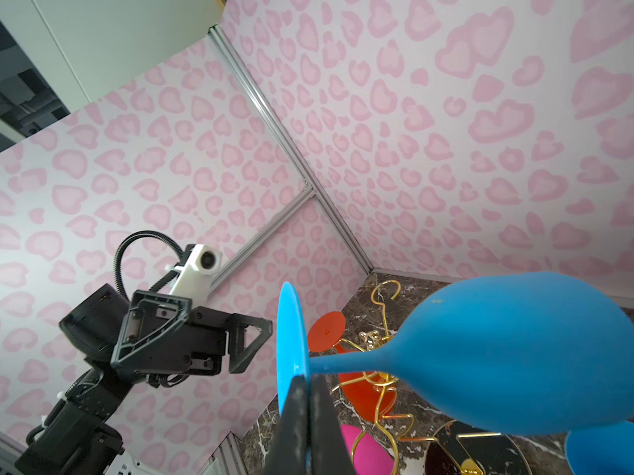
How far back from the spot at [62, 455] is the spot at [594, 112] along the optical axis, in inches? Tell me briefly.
by 3.0 in
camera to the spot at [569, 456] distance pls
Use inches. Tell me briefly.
Roughly 11.2 in.
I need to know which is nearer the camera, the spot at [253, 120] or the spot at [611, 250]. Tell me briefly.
The spot at [611, 250] is closer.
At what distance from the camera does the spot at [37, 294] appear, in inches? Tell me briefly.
Its depth is about 24.5 in.
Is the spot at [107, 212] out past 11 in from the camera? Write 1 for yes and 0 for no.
1
